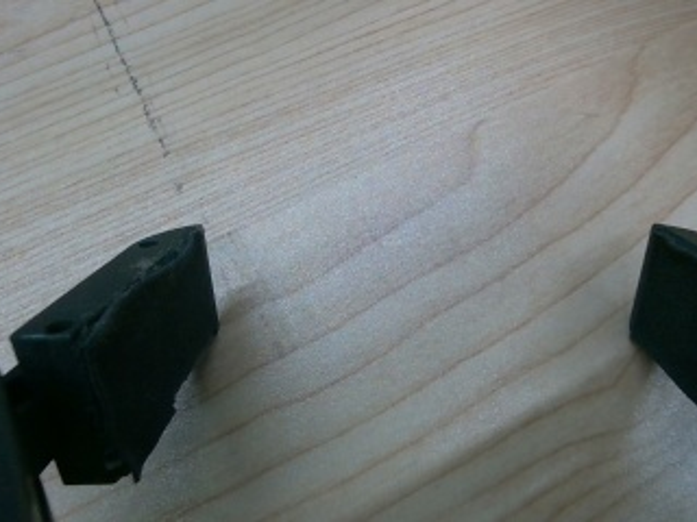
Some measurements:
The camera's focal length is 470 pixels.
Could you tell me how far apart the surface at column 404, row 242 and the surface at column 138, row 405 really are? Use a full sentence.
Going straight from the surface at column 404, row 242 to the surface at column 138, row 405 covers 60 mm.
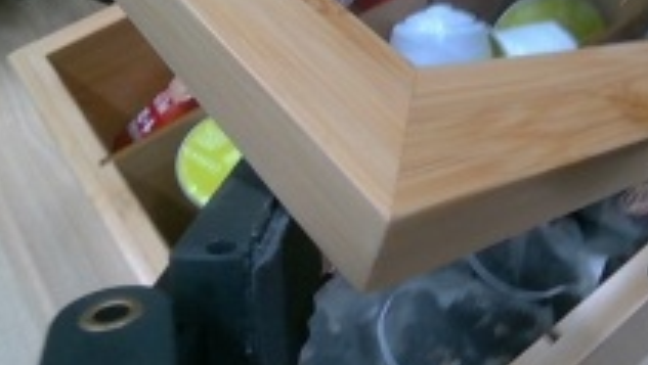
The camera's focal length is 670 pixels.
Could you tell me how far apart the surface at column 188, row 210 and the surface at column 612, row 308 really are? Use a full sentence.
Going straight from the surface at column 188, row 210 to the surface at column 612, row 308 covers 154 mm.
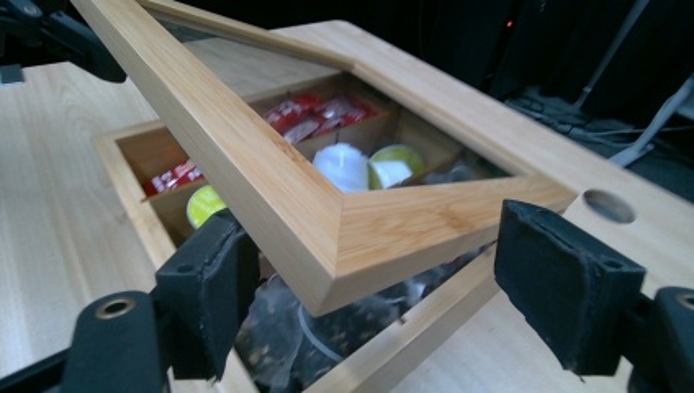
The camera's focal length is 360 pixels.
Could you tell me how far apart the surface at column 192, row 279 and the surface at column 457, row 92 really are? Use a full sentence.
Going straight from the surface at column 192, row 279 to the surface at column 457, row 92 covers 510 mm.
